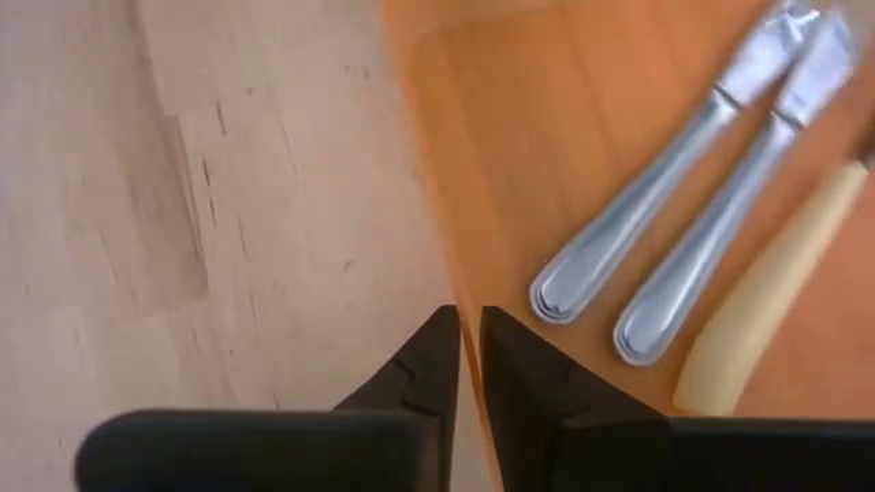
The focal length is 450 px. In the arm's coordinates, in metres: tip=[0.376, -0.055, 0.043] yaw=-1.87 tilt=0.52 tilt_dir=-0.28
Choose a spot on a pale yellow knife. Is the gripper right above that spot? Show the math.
Pale yellow knife: pixel (773, 315)
Spot straight below the gripper: (464, 322)
Offset right in the picture ≈ 0.104 m
Offset up in the picture ≈ 0.003 m
Picture right, in the arm's axes = (cos(yaw), sin(yaw)) = (cos(-1.87), sin(-1.87)) = (-0.295, -0.956)
Picture up, in the arm's axes = (-sin(yaw), cos(yaw)) = (0.956, -0.295)
Move = offset right × picture right + offset up × picture up = 0.104 × (-0.295, -0.956) + 0.003 × (0.956, -0.295) = (-0.028, -0.100) m
New position = tip + move = (0.376, -0.055) + (-0.028, -0.100) = (0.348, -0.155) m
Length of the move = √((-0.028)² + (-0.100)²) = 0.104 m
Lined up (within 0.02 m)? 0.104 ≥ 0.02, so no
